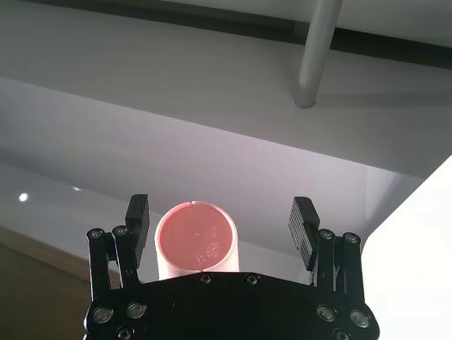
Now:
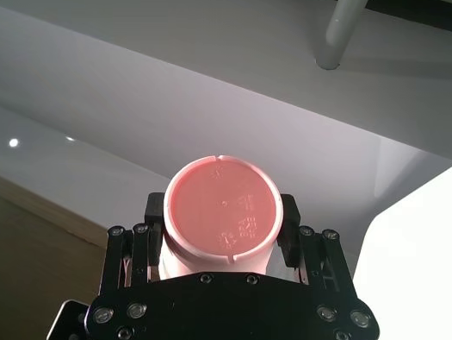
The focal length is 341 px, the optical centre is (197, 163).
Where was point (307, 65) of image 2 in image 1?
[287, 105]
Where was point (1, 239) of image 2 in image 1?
[16, 292]
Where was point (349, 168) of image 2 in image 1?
[336, 195]
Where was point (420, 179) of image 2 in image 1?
[402, 199]
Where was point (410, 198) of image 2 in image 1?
[393, 217]
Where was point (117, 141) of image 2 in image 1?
[122, 188]
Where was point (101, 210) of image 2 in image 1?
hidden
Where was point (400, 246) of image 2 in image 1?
[389, 263]
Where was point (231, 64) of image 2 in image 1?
[218, 111]
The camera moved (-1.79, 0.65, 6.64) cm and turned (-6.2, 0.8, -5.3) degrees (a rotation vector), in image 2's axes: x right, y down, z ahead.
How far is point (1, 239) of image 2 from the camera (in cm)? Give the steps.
Same point in image 1: (16, 292)
Lens distortion: small
Corrected for the turn = (16, 292) rotated by (6.2, -0.8, 5.3) degrees = (6, 235)
Disparity in x = 6 - 1 = 5 px, too small to triangulate
Estimated depth ≈ 112.4 cm
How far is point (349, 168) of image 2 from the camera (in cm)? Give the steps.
Same point in image 1: (336, 195)
Lens distortion: small
Corrected for the turn = (336, 195) rotated by (6.2, -0.8, 5.3) degrees = (328, 170)
Disparity in x = 328 - 349 = -21 px
Pixels from centre = 328 - 197 = 131 px
Depth = (focal length × move right - pixels from centre × move ahead) / disparity = (341 × (-1.79) - 131 × 6.64) / (-21) = (-610.39 - 869.84) / (-21) = -1480.23 / (-21) = 70.5 cm
